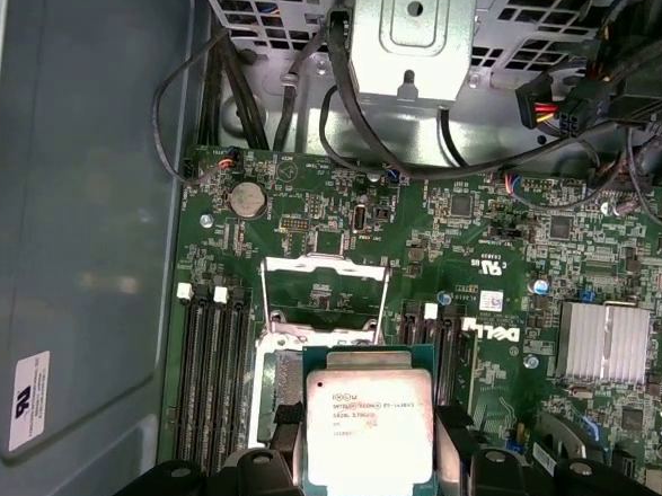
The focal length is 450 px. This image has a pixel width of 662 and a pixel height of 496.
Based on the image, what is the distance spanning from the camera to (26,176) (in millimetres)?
142

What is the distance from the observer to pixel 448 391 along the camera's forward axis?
0.820 feet

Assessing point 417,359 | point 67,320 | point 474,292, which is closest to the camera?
point 417,359

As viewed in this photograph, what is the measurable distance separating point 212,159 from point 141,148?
0.052m

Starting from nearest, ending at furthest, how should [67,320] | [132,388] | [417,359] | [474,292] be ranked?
[417,359] → [67,320] → [132,388] → [474,292]

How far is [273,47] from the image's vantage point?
10.47 inches

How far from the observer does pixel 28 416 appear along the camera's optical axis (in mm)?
155

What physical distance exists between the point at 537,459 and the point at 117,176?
24.2 cm

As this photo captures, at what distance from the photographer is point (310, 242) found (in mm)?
260

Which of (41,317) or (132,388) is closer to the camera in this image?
(41,317)

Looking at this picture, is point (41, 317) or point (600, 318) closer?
point (41, 317)

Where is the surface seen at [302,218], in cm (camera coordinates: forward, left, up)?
(26.0, 1.6, 1.7)

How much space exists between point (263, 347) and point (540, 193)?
18.4 centimetres

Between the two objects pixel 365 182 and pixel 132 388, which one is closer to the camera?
pixel 132 388

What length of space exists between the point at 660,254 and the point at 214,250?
0.258 metres

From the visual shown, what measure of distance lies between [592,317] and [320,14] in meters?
0.216

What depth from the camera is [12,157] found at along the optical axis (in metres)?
0.135

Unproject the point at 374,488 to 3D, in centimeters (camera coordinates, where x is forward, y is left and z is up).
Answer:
(14.0, -1.4, -7.6)

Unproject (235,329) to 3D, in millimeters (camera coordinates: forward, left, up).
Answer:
(259, 55, -47)

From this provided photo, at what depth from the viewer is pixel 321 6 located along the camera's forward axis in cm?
21.4

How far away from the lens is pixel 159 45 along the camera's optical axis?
223 mm

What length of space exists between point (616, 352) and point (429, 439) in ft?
0.528

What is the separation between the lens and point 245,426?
0.259 metres
